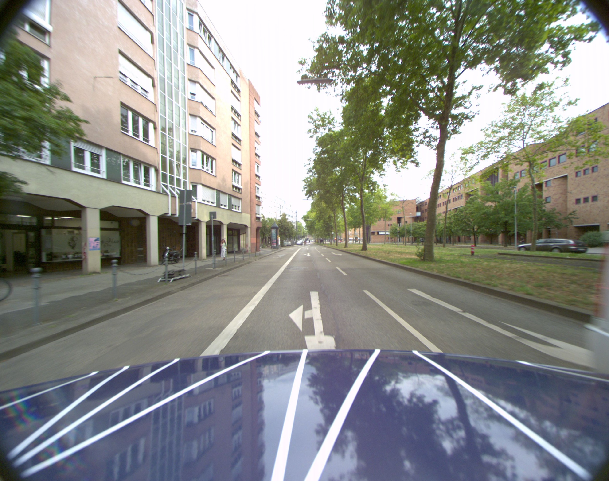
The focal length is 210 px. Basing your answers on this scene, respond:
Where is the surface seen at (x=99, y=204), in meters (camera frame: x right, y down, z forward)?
(-9.86, -1.84, 10.20)

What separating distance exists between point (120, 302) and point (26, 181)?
6.89 metres

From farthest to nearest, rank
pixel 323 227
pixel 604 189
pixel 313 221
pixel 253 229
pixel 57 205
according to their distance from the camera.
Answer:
pixel 313 221 → pixel 323 227 → pixel 604 189 → pixel 253 229 → pixel 57 205

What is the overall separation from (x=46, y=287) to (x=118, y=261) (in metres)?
6.02

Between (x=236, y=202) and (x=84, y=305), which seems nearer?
(x=84, y=305)

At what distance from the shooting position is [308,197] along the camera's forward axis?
108ft

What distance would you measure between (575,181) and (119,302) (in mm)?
58173

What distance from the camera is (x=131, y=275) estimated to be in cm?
1054

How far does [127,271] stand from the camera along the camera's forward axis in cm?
1186

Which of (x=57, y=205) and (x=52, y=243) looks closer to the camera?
(x=57, y=205)

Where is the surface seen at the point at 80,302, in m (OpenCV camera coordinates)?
(-6.22, 1.65, 5.91)

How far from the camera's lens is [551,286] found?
5.47 metres

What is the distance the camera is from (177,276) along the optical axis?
8.48m

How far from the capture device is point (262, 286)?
26.3 feet

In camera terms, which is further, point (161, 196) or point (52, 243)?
point (161, 196)

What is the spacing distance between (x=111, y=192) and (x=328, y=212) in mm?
38381

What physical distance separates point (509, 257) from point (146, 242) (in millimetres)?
23434

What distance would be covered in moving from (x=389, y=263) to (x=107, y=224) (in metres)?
17.8

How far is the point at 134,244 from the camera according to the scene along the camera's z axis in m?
14.3

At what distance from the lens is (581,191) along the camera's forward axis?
111 feet

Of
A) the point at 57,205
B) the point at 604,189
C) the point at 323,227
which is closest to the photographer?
the point at 57,205

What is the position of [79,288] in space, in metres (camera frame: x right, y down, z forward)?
(-8.07, 1.64, 7.62)

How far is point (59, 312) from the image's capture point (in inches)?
203
